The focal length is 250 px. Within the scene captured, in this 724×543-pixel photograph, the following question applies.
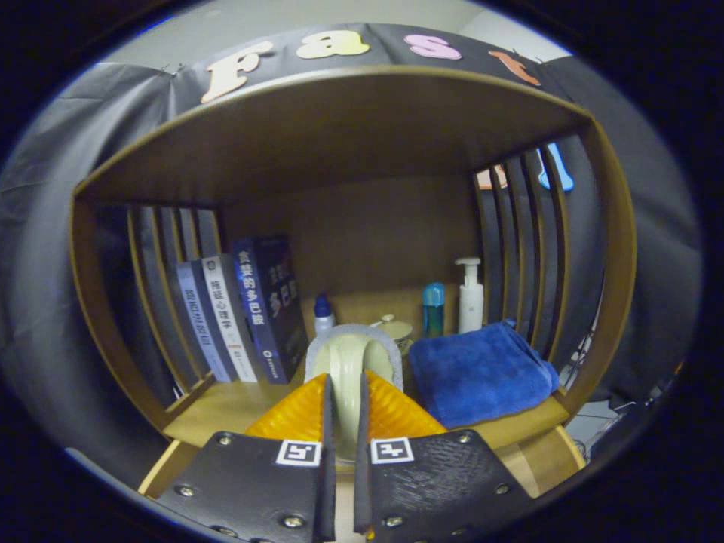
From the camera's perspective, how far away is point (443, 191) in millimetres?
443

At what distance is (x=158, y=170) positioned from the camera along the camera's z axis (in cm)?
17.3

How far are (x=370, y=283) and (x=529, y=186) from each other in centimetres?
34.3

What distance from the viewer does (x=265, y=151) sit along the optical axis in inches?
8.83

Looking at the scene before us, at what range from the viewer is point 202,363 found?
32.5 centimetres

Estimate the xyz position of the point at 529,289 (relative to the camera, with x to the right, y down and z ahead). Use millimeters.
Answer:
(253, 28, 310)

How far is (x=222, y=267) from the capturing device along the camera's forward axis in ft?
1.030

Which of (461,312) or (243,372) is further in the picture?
(461,312)

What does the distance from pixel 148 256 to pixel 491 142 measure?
492mm

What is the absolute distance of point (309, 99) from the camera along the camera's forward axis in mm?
134

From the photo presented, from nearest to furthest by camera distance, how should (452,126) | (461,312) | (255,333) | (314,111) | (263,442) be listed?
1. (263,442)
2. (314,111)
3. (452,126)
4. (255,333)
5. (461,312)

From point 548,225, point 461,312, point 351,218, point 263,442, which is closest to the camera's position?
point 263,442

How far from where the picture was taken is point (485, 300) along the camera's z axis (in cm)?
43.0

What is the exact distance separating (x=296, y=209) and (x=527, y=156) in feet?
1.359

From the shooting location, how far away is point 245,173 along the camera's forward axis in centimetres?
28.1

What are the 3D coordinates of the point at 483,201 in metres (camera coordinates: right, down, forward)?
(0.233, -0.154, 0.416)

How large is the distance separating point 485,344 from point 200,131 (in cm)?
43.5

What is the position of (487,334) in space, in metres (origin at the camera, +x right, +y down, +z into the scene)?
(0.194, 0.108, 0.333)

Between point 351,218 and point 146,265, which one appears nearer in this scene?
point 146,265

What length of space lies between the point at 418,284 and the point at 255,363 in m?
0.340

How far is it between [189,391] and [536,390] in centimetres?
47.9

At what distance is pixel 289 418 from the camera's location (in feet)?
0.268

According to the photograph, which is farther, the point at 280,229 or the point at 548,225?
the point at 280,229
